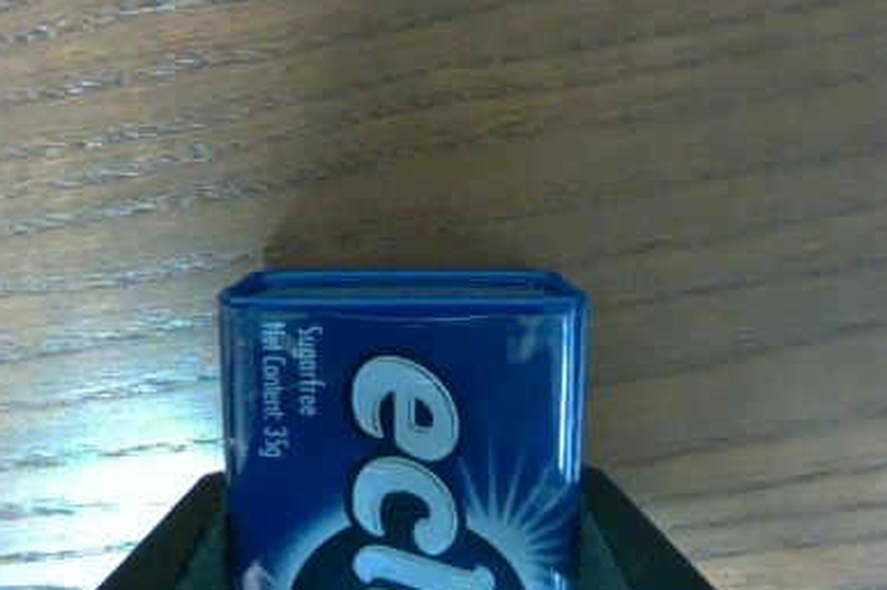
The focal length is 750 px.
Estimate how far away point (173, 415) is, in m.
0.101
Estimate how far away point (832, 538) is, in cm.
10.0
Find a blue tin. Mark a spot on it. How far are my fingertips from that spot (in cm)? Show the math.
Where the fingertips would meet: pixel (387, 534), depth: about 9.5 cm
Blue tin: pixel (404, 374), depth: about 7.5 cm
Forward = object depth - fingertip depth = 7.5 - 9.5 = -2.0 cm
Right of the fingertips: about 0.2 cm
Down from the fingertips: about -2.3 cm
Straight-line distance = sqrt(forward^2 + right^2 + down^2) = sqrt((-2.0)^2 + 0.2^2 + (-2.3)^2) = 3.1 cm
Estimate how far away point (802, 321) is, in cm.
9.6
